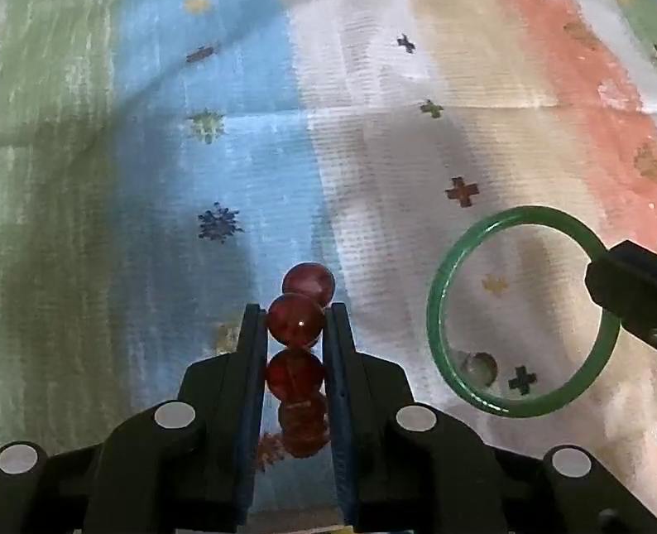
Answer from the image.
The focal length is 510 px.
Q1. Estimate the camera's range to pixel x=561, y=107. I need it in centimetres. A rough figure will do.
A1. 34 cm

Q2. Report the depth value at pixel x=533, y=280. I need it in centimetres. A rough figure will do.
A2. 28 cm

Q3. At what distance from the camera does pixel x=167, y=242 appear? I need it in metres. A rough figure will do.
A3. 0.25 m

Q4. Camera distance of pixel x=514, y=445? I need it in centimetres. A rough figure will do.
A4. 25 cm

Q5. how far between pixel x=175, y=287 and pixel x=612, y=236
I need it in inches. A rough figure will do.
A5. 11 in

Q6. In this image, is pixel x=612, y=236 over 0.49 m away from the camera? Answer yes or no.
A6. No

